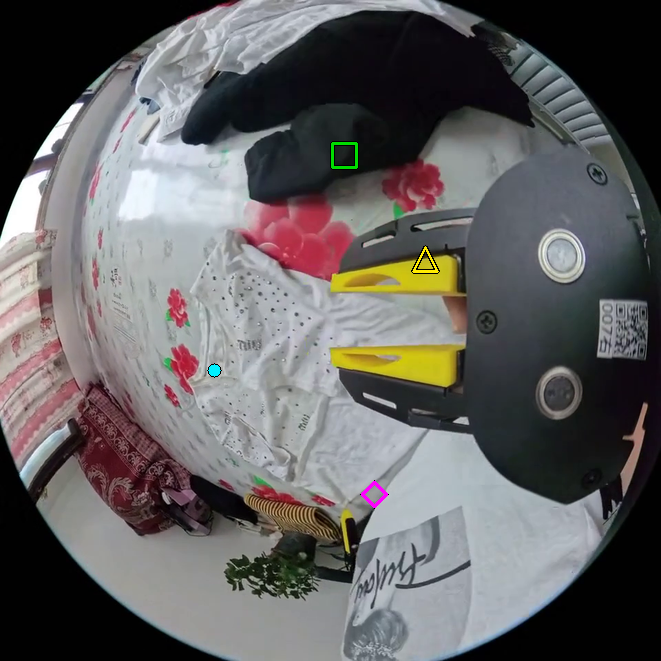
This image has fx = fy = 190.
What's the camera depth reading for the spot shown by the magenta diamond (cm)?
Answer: Looks like 36.2 cm.
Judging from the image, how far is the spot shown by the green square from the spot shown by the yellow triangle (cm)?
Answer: My estimate is 15.7 cm.
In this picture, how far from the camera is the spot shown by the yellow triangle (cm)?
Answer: That's 6.4 cm.
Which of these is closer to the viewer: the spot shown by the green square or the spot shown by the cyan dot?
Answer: The spot shown by the green square is closest.
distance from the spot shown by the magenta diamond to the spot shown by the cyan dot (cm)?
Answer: Looks like 45.6 cm.
